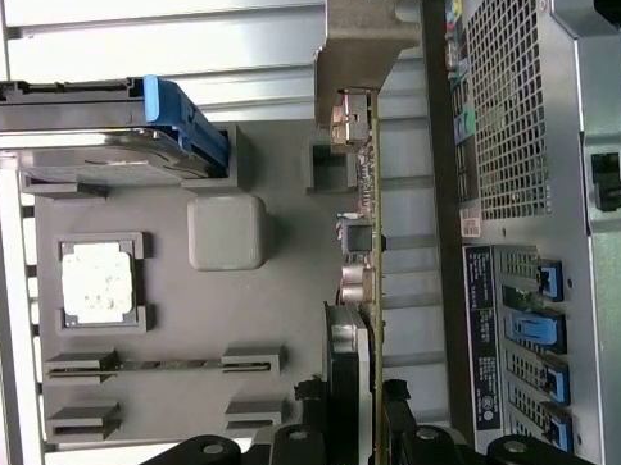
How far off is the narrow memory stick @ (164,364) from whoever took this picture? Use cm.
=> 32.7 centimeters.
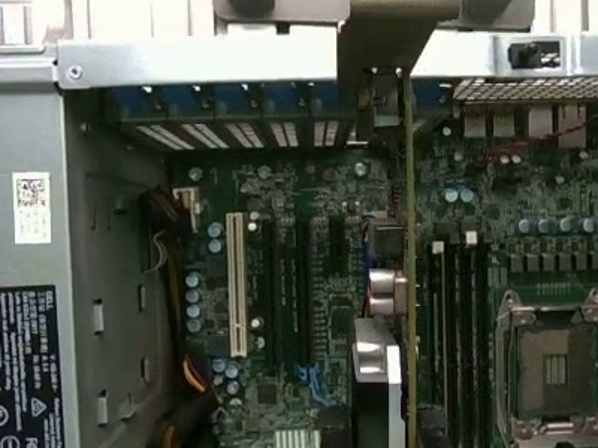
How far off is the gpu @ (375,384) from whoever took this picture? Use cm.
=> 12.9 centimeters.
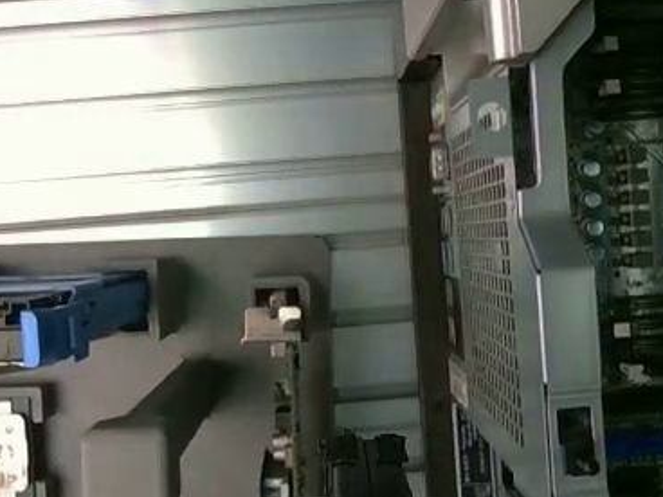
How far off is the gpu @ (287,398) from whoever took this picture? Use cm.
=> 30.4 centimeters.
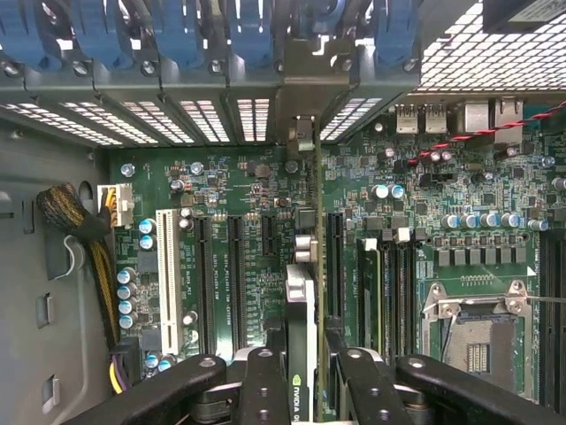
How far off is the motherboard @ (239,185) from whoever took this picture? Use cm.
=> 21.7 centimeters.
